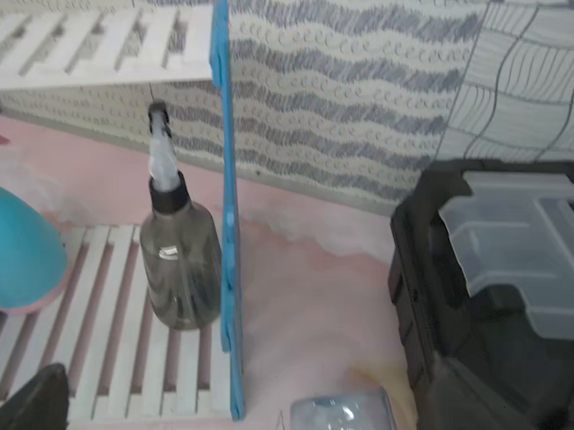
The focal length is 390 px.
> distance left right from fingers to the bottle at (180, 245)? No need to be exact.
left: 6 cm
> Along the viewing direction, how far away is the bottle at (180, 245)? No need to be exact.
33 cm
